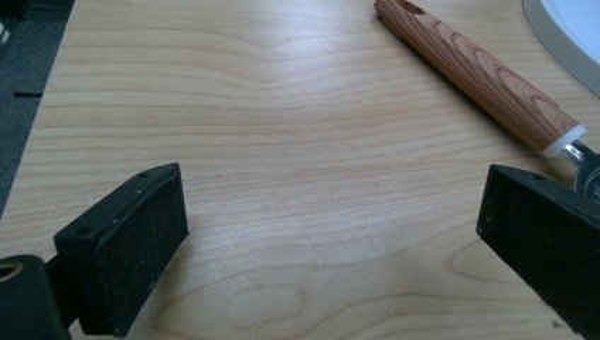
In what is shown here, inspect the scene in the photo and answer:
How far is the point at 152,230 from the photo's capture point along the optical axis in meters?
0.07

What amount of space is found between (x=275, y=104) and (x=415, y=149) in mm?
64

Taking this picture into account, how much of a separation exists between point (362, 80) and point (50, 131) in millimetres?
133

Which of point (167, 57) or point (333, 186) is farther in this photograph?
point (167, 57)

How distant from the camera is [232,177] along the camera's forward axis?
0.11 meters

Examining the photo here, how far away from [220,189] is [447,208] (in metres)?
0.09

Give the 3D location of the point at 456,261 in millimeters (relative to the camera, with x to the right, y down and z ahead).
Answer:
(56, 33, 109)

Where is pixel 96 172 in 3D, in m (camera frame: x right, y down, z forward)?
(-0.072, 0.001, 0.108)

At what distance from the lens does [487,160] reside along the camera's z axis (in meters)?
0.14

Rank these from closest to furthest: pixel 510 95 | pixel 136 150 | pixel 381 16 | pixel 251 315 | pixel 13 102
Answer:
pixel 251 315, pixel 136 150, pixel 510 95, pixel 381 16, pixel 13 102

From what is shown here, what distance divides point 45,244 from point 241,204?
2.38 inches

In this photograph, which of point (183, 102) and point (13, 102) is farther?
point (13, 102)

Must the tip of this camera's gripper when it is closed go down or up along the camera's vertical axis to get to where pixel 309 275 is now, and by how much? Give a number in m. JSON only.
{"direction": "down", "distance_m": 0.032}

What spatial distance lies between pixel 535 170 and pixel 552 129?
0.02 meters

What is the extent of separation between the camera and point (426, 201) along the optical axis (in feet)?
0.40

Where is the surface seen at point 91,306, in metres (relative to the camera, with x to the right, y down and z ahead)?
(-0.041, 0.026, 0.059)

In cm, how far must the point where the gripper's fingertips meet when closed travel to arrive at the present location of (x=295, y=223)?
2.1

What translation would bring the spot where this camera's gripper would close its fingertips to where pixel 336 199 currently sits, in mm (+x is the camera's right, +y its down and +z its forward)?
(4, 9, 4)

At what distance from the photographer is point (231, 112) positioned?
130 millimetres

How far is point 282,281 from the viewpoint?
98 millimetres

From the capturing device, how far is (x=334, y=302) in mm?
97

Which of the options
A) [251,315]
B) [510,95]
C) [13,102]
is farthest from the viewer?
[13,102]

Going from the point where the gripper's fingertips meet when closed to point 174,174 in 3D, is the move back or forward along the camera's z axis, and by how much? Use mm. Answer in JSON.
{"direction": "back", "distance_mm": 29}

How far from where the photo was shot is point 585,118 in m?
0.16

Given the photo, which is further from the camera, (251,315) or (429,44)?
(429,44)

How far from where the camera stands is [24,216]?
0.10m

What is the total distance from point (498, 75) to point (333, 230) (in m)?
0.11
